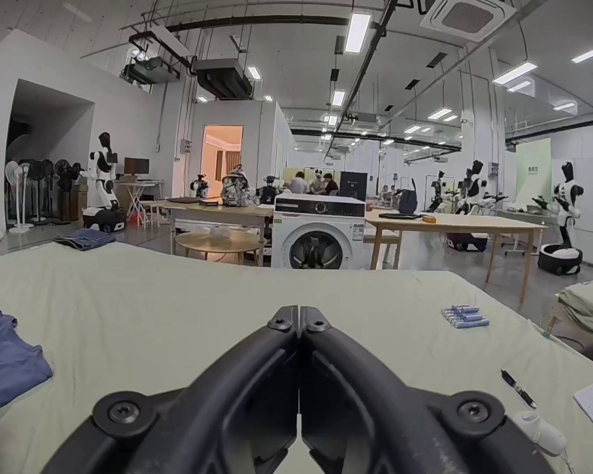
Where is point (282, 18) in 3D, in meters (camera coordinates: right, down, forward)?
(-0.235, -3.583, 3.118)

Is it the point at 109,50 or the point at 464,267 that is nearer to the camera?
the point at 464,267

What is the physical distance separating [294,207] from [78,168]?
13.986ft

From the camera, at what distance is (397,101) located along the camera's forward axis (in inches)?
323.97

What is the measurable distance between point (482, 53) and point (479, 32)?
4.287 m

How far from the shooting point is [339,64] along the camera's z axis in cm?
718.7

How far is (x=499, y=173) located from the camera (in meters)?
5.112

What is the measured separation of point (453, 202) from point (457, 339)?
6612mm

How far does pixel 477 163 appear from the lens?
11.632 ft

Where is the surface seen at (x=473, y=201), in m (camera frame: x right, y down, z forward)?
(3.039, -0.503, 3.650)

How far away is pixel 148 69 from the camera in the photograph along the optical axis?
4.221m

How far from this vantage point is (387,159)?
8091 millimetres

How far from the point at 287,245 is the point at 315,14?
5.989 m

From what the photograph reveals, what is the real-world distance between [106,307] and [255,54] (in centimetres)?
882.3

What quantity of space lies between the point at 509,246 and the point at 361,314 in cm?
504.2

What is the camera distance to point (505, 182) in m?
5.137

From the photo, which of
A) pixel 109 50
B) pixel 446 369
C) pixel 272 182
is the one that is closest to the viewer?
pixel 446 369

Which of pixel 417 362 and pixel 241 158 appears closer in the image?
pixel 417 362

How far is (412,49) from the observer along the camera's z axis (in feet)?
18.229

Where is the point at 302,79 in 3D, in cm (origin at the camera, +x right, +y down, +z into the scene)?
(22.8, -591.5, 827.6)

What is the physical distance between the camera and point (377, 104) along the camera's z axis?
832.0 centimetres

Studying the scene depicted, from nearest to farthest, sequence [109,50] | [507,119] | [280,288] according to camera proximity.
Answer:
1. [280,288]
2. [109,50]
3. [507,119]

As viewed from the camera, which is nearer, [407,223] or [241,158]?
[407,223]
